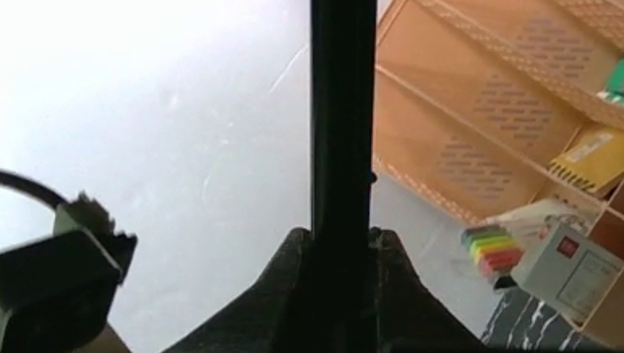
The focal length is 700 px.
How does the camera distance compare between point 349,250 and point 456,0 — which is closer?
point 349,250

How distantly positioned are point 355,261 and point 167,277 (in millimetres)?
674

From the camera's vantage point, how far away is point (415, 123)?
739 mm

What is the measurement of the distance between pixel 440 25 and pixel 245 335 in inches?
26.32

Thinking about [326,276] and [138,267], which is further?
[138,267]

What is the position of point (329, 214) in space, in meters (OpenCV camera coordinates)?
(0.003, 0.006, 0.114)

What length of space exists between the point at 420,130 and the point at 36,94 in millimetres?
393

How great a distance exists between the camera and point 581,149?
704 mm

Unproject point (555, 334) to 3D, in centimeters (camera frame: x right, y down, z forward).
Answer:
(23.0, 14.9, 64.5)

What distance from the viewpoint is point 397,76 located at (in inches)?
28.36

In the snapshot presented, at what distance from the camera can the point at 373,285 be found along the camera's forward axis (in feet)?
0.353

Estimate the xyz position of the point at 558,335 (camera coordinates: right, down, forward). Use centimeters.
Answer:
(23.1, 14.9, 63.9)

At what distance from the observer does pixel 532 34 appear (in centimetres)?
71.5

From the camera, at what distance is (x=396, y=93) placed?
73.1 cm

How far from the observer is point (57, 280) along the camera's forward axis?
250 mm

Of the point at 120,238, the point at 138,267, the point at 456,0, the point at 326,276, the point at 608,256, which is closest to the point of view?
the point at 326,276

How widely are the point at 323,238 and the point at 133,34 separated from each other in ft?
2.170

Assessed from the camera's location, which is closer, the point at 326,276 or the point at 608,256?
the point at 326,276

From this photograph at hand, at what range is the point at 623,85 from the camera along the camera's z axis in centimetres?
69.9

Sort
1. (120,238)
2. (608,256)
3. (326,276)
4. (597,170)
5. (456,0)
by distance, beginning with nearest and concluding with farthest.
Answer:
(326,276) < (120,238) < (608,256) < (597,170) < (456,0)

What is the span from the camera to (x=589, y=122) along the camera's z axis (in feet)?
2.382

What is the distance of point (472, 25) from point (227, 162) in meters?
0.294

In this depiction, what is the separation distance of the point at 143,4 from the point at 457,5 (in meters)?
0.322
